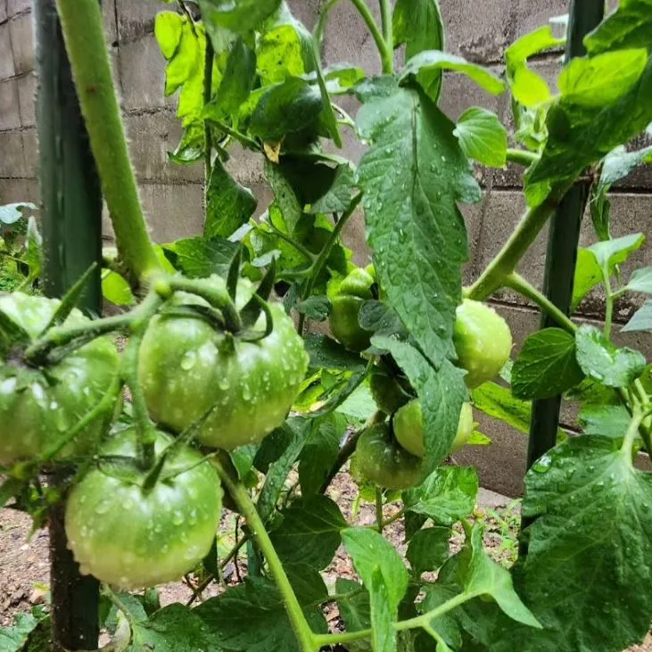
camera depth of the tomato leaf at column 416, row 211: 0.378 m.
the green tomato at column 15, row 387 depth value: 0.318 m.
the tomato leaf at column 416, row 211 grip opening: 0.052 m.
